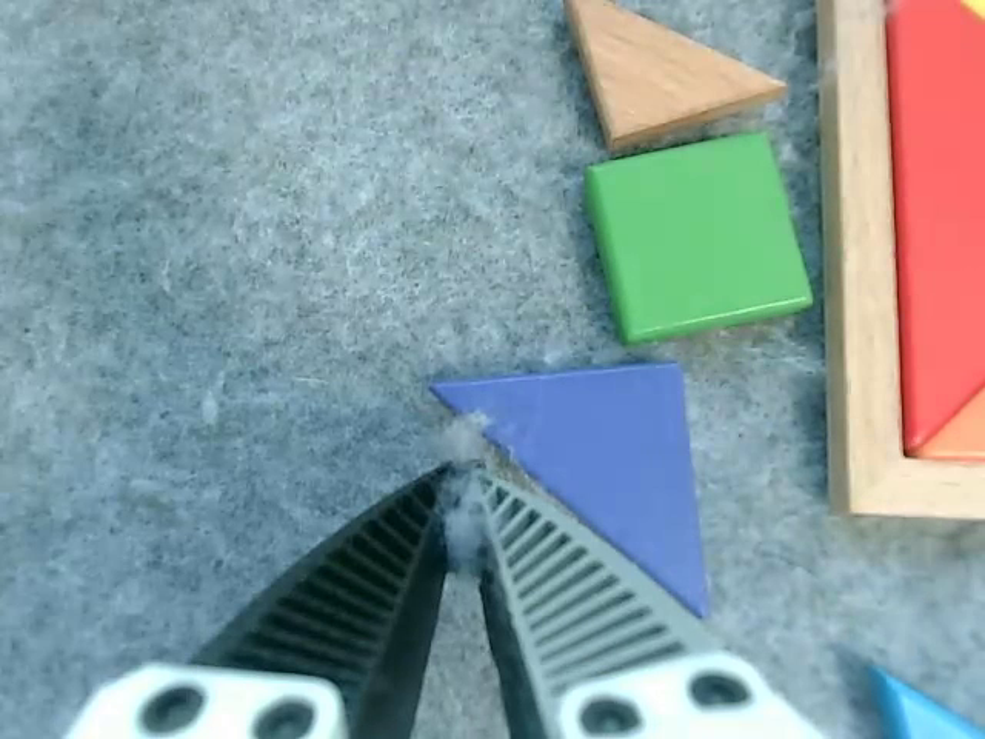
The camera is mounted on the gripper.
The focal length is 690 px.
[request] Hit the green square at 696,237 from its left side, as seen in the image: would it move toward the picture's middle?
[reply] No
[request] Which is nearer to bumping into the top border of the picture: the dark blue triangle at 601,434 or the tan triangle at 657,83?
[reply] The tan triangle
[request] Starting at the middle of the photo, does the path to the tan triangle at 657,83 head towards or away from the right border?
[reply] Towards
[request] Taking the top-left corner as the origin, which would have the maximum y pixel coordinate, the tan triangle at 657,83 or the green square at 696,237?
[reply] The green square
